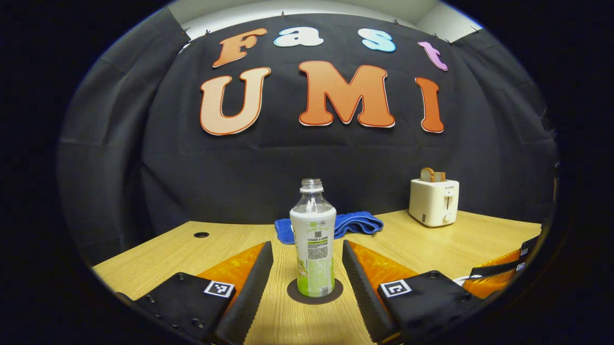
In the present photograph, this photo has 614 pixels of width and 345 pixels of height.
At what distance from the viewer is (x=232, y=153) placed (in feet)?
1.739

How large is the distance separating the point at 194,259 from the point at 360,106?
2.334 feet

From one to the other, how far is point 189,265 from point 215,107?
59.3cm

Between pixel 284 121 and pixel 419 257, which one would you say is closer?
pixel 419 257

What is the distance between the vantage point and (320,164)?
539 millimetres

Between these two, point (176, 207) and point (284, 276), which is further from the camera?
point (176, 207)

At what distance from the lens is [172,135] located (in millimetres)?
524

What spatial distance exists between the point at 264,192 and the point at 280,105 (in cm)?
33.9

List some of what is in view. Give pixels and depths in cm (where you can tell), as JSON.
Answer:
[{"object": "wooden table", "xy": [432, 241], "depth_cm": 31.6}, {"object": "folded blue cloth", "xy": [356, 223], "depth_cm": 45.5}, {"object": "white toaster", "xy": [433, 202], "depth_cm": 40.1}, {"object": "bottle", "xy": [313, 239], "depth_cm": 16.8}, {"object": "dark round coaster", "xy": [314, 300]}]

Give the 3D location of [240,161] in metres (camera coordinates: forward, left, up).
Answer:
(0.533, 0.224, 0.040)

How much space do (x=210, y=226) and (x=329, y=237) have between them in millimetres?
550

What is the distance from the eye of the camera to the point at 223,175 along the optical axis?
0.537 meters

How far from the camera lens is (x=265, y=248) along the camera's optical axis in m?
0.133

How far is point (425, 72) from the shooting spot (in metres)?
0.516

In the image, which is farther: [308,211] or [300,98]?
[300,98]

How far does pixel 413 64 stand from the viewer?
1.708ft

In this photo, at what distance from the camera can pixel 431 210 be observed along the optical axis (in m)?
0.403

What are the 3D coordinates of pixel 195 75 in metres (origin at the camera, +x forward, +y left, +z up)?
(0.548, 0.545, 0.537)
